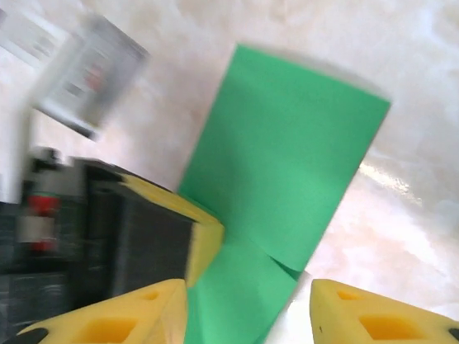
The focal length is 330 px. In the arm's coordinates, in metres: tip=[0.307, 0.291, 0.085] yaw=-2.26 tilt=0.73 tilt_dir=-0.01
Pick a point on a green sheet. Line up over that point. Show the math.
Green sheet: pixel (286, 139)
Where the gripper would land: (324, 255)
Error right in the image ≈ -0.019 m
Error up in the image ≈ 0.059 m
Image right, in the arm's axes = (cos(yaw), sin(yaw)) = (cos(-2.26), sin(-2.26)) = (-0.636, -0.772)
Image up, in the arm's axes = (-sin(yaw), cos(yaw)) = (0.772, -0.636)
Move = error right × image right + error up × image up = -0.019 × (-0.636, -0.772) + 0.059 × (0.772, -0.636) = (0.058, -0.023) m
Target = tip + move = (0.307, 0.291) + (0.058, -0.023) = (0.365, 0.268) m
Distance to move = √(0.058² + (-0.023)²) = 0.062 m
Lined up before the move (within 0.02 m)? 0.062 ≥ 0.02, so no
